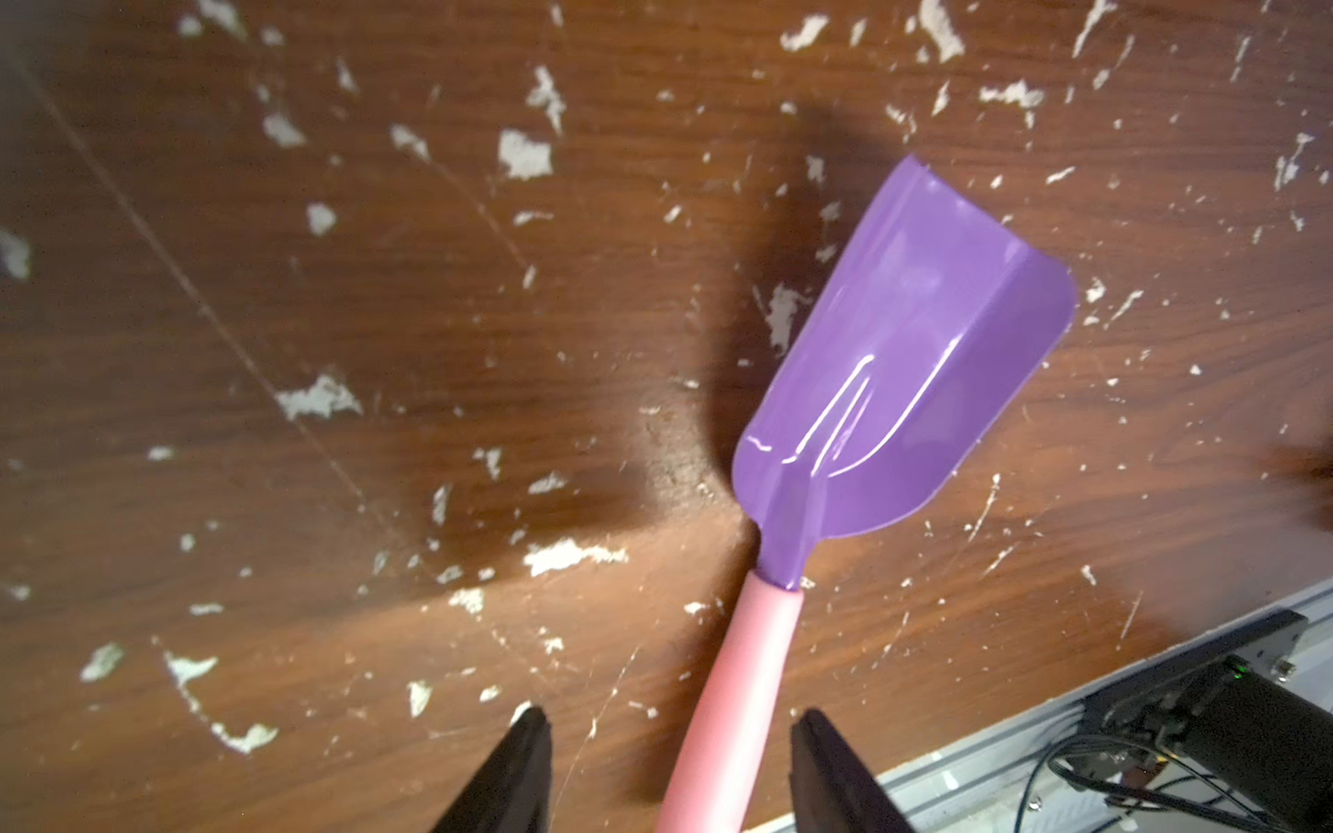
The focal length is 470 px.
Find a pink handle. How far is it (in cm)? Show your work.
Pixel: (705, 802)
Endpoints: (700, 700), (770, 721)
Size in the image = √((770 − 700)² + (721 − 700)²) = 73 px
True size ≈ 2.1 cm
Distance = focal length × true size ÷ size in the image = 470 × 2.1 ÷ 73 = 13.5 cm
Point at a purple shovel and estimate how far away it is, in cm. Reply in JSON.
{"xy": [941, 314], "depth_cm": 12.5}
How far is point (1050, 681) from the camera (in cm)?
25.2
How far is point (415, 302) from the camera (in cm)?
9.6
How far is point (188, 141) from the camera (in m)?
0.079
